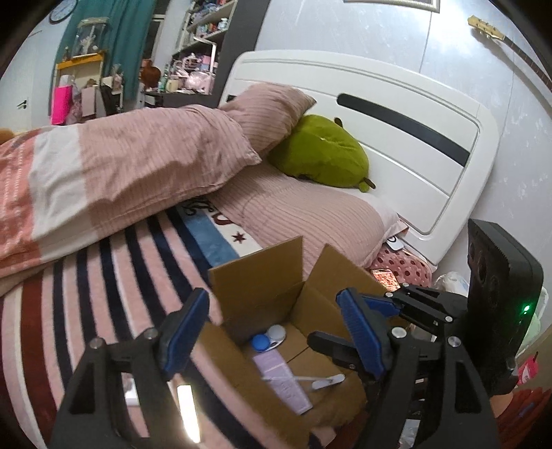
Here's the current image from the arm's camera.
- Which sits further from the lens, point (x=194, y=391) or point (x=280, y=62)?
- Point (x=280, y=62)
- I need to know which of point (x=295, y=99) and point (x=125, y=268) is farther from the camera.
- Point (x=295, y=99)
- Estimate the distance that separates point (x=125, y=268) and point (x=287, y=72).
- 104.4 centimeters
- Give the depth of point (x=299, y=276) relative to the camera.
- 28.9 centimeters
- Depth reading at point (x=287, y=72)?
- 81.2 centimeters
